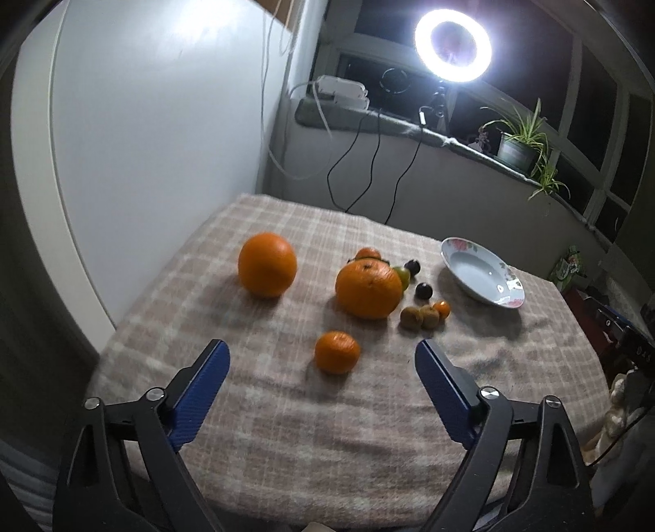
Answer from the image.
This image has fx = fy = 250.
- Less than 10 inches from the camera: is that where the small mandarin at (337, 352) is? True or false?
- true
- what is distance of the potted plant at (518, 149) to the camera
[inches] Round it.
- ~23 inches
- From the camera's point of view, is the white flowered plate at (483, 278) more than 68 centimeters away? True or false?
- false
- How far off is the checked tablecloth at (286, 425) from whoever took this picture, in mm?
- ~172 millimeters
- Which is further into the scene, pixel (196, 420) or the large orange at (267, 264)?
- the large orange at (267, 264)
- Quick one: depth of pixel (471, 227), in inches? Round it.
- ~29 inches
